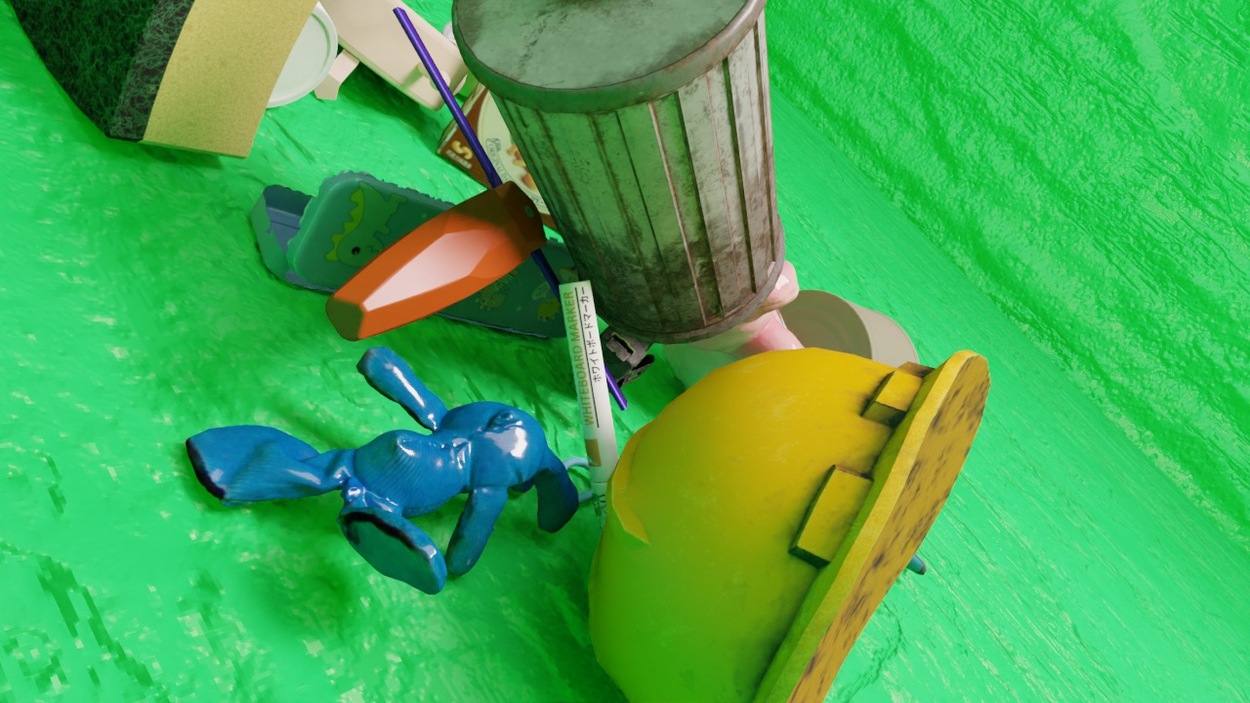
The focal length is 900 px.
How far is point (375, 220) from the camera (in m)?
0.480
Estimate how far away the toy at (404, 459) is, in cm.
37.5
